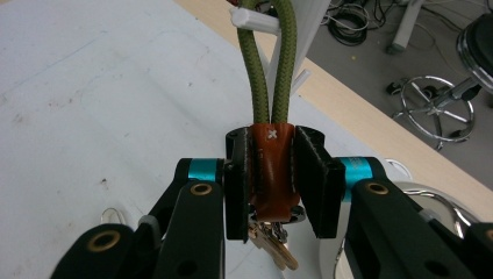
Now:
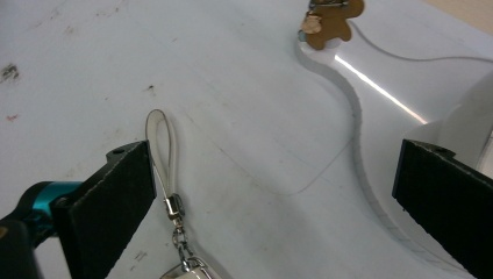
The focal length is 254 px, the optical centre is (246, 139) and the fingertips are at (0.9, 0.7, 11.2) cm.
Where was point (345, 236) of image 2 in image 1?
out of view
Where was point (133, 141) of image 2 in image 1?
[85, 234]
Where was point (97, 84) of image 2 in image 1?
[48, 176]
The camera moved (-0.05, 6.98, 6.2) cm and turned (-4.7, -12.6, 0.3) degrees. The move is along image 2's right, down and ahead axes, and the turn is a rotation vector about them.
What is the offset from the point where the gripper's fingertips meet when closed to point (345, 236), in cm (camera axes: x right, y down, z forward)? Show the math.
In image 1: out of view, so can't triangulate
Depth by eye: about 18.1 cm
Right of the camera: about 7.2 cm
Down from the camera: about 7.0 cm
From the fingertips = (right, down, depth) - fingertips = (7.2, 7.0, 18.1) - (0.9, 0.7, 11.2) = (6.3, 6.3, 6.9) cm
Would the fingertips close on that exact spot? no
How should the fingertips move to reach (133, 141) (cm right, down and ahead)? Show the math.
In image 1: (85, 234)
Lens distortion: small
With the camera's turn undone = (85, 234) rotated by (4.7, 12.6, -0.3) degrees = (158, 203)
Disparity in y = 203 - 141 = 62 px
Pixels from centre = 203 - 139 = 64 px
Depth = (focal length * move down - pixels from centre * move ahead) / disparity = (254 * 6.98 - 64 * 6.2) / 62 = (1772.92 - 396.8) / 62 = 1376.12 / 62 = 22.2 cm
Right of the camera = (x - centre x) * depth / focal length = (133 - 246) * 22.2 / 254 = -9.9 cm
Down from the camera = (y - centre y) * depth / focal length = (141 - 139) * 22.2 / 254 = 0.2 cm
From the fingertips = (right, down, depth) - fingertips = (-9.9, 0.2, 22.2) - (0.9, 0.7, 11.2) = (-10.8, -0.5, 11.0) cm
Would the fingertips close on that exact spot? no
